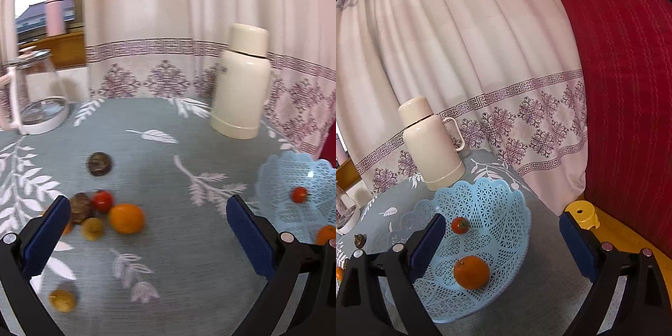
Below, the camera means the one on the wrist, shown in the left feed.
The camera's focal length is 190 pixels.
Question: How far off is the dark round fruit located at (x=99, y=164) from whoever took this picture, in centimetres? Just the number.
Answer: 30.2

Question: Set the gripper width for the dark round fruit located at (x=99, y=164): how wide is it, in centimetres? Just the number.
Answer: 4.4

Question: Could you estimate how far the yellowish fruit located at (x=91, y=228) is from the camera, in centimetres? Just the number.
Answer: 20.5

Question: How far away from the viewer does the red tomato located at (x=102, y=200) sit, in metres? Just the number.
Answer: 0.239

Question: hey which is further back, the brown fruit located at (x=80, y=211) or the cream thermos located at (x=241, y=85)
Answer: cream thermos

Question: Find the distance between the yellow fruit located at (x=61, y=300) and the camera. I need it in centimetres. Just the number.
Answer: 12.6

